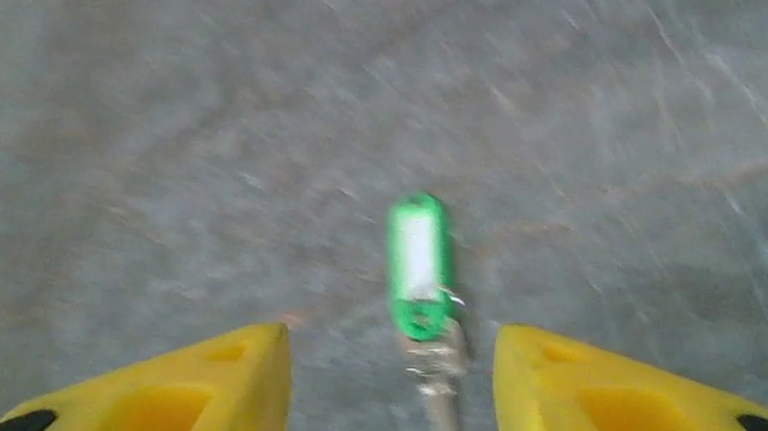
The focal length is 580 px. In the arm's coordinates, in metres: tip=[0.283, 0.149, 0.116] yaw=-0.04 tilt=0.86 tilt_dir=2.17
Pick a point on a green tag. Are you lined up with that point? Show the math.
Green tag: at (421, 262)
Where the gripper would land if lowered vertically: (579, 305)
Offset right in the picture ≈ -0.052 m
Offset up in the picture ≈ 0.012 m
Picture right, in the arm's axes = (cos(yaw), sin(yaw)) = (cos(-0.04), sin(-0.04)) = (0.999, -0.040)
Picture up, in the arm's axes = (-sin(yaw), cos(yaw)) = (0.040, 0.999)
Move = offset right × picture right + offset up × picture up = -0.052 × (0.999, -0.040) + 0.012 × (0.040, 0.999) = (-0.051, 0.014) m
New position = tip + move = (0.283, 0.149) + (-0.051, 0.014) = (0.232, 0.163) m
Length of the move = √((-0.051)² + 0.014²) = 0.053 m
Lined up (within 0.02 m)? 0.053 ≥ 0.02, so no
